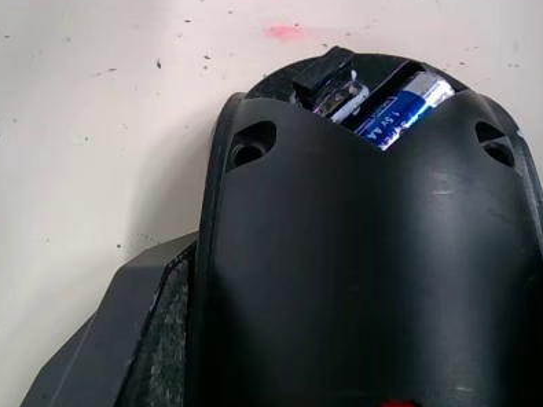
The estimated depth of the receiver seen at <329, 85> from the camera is 4.1 inches.
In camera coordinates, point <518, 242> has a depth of 3.3 inches.
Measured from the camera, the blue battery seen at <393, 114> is 3.8 inches away.
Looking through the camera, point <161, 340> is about 2.8 inches away.
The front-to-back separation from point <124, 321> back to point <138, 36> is 2.7 inches.
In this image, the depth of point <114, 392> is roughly 2.3 inches.
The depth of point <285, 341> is 3.0 inches.
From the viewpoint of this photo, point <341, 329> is 3.0 inches away.
